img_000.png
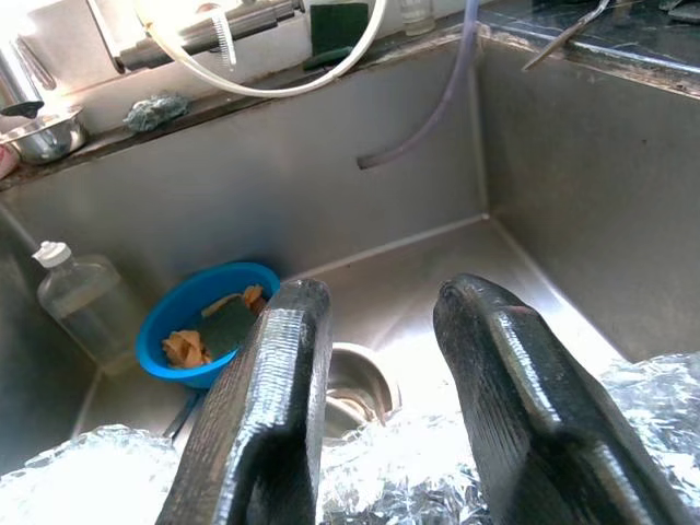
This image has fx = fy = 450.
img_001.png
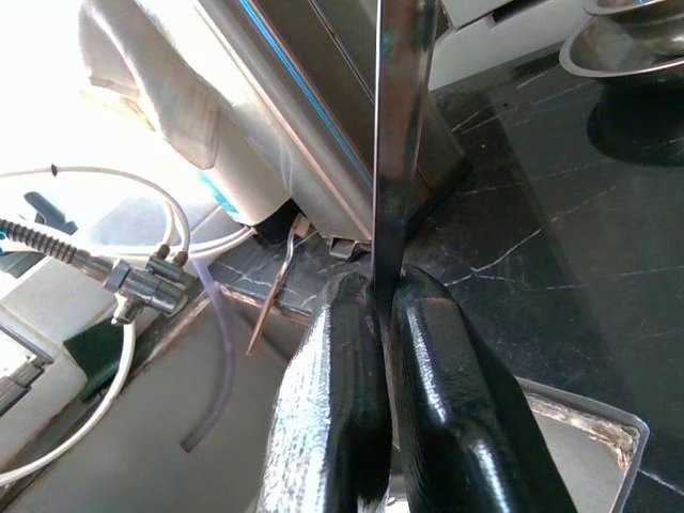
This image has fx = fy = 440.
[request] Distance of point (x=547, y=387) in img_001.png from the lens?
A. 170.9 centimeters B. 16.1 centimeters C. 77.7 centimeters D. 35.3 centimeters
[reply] B
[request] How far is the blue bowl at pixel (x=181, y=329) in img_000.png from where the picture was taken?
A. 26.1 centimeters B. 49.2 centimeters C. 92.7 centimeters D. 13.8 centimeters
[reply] B
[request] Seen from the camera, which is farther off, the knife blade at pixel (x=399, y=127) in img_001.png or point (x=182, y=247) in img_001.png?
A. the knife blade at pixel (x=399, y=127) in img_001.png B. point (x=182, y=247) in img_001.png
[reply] B
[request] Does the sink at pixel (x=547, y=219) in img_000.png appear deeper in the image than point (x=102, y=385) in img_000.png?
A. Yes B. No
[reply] B
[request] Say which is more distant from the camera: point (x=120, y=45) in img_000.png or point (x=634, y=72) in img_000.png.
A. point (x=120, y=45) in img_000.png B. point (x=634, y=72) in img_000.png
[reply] A
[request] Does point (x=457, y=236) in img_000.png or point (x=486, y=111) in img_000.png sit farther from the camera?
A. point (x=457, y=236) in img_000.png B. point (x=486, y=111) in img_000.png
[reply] A
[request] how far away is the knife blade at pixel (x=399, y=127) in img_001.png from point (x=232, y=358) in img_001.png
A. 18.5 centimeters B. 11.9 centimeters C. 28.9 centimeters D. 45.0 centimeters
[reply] D
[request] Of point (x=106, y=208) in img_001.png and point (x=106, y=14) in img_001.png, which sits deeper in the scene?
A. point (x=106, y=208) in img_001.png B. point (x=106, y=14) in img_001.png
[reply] A
